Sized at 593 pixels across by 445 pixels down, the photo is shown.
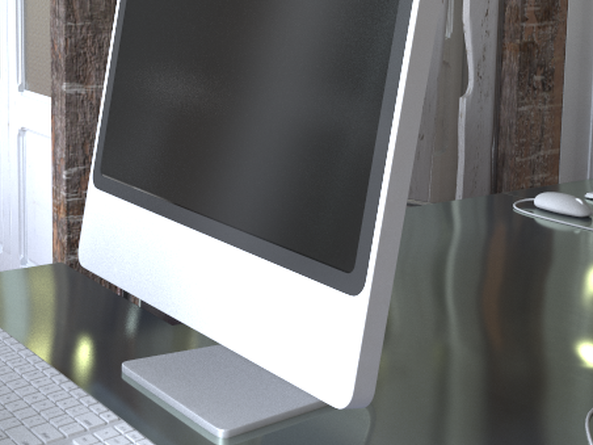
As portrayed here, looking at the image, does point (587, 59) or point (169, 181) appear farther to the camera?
point (587, 59)

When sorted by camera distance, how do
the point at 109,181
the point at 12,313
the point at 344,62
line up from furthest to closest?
the point at 12,313, the point at 109,181, the point at 344,62

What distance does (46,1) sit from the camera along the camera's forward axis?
2.98m

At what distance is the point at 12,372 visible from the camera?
44.9 inches

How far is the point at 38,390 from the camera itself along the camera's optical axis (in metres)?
1.10

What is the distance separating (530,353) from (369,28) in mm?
499

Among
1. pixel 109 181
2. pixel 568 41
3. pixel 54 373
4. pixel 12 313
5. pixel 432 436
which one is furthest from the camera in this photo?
pixel 568 41

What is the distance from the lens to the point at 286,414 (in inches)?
42.9

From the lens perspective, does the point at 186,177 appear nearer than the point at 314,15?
No

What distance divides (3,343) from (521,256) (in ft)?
2.49

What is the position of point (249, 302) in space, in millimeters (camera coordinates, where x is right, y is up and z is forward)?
(-41, -69, 1029)

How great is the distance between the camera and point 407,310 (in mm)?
1402

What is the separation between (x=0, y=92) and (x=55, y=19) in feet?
3.48

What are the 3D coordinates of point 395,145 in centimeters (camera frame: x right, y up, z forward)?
(8, 6, 89)

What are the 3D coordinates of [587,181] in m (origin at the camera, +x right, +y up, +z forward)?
(0.53, 0.08, 2.14)

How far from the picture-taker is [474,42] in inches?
117

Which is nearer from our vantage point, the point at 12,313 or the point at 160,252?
the point at 160,252

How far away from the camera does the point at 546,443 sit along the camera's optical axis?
41.7 inches

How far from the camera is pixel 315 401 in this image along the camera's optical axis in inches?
43.8

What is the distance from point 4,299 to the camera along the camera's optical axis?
4.58 feet

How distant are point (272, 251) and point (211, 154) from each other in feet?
0.44

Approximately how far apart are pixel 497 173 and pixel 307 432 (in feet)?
7.08

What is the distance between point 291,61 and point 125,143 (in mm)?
292
